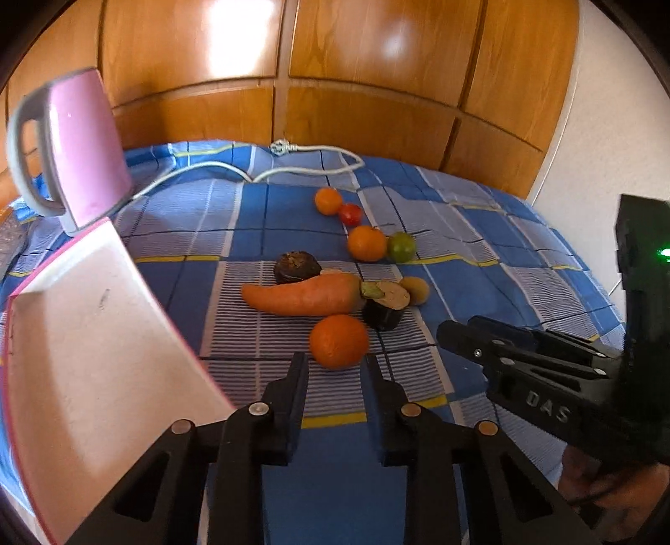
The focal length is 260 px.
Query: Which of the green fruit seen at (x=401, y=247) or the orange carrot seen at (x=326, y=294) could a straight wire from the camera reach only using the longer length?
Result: the green fruit
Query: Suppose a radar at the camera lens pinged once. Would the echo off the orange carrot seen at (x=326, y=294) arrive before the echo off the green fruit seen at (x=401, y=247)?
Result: yes
